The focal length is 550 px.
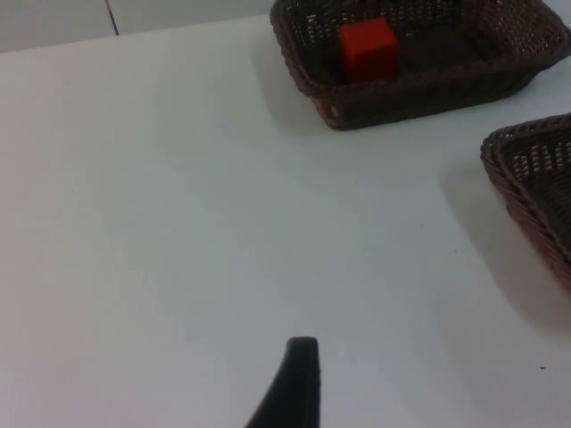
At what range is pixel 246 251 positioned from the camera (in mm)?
494

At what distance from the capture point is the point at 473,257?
478 millimetres

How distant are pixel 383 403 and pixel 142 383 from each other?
18.1 centimetres

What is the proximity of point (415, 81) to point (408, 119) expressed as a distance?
0.07m

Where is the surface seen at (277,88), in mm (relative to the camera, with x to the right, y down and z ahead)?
(-14, -159, 643)

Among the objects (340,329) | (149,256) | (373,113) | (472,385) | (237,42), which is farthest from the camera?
(237,42)

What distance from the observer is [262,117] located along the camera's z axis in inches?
24.06

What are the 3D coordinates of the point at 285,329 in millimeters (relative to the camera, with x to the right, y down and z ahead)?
(-2, 85, 441)

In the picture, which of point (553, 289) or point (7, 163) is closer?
point (553, 289)

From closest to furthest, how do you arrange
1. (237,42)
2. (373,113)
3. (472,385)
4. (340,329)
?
(472,385)
(340,329)
(373,113)
(237,42)

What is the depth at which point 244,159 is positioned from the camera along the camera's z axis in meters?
0.57

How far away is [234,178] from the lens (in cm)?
55.3

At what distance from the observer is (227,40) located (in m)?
0.71

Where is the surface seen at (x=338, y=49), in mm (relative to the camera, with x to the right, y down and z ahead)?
(59, -209, 656)

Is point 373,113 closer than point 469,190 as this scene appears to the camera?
No

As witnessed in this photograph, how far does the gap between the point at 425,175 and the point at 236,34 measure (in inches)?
13.24

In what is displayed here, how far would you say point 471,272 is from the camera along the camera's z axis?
0.47m

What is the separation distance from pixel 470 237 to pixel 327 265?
131 millimetres

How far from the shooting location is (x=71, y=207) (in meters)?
0.54

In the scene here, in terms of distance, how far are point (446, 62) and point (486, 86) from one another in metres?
0.08

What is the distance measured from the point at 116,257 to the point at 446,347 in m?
0.29

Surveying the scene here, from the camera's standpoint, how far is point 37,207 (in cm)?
54.0

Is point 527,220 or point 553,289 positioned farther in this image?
point 553,289
